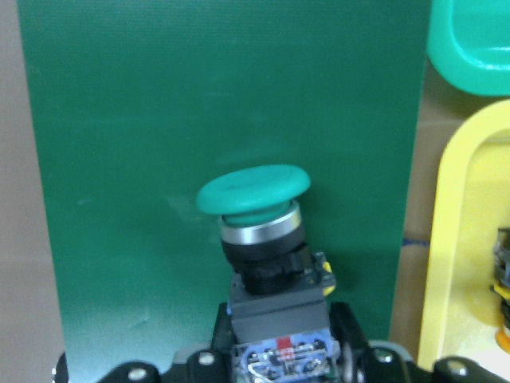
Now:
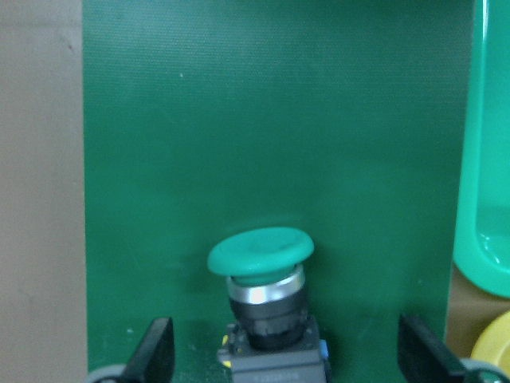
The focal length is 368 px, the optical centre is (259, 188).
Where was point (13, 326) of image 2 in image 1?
out of view
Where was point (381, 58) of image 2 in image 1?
out of view
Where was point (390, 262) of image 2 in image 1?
[364, 13]
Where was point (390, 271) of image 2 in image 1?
[364, 24]
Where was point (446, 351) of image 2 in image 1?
on the gripper
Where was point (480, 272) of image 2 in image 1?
[453, 67]
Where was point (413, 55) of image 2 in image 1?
out of view
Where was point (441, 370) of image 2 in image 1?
on the gripper
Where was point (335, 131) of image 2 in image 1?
out of view
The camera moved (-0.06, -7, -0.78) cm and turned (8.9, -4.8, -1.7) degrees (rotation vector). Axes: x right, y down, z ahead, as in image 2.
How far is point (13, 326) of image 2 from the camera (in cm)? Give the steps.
In image 1: out of view, so can't triangulate
Estimated depth ≈ 24.1 cm
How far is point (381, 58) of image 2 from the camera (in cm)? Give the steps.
In image 1: out of view, so can't triangulate
Estimated depth ≈ 13.7 cm
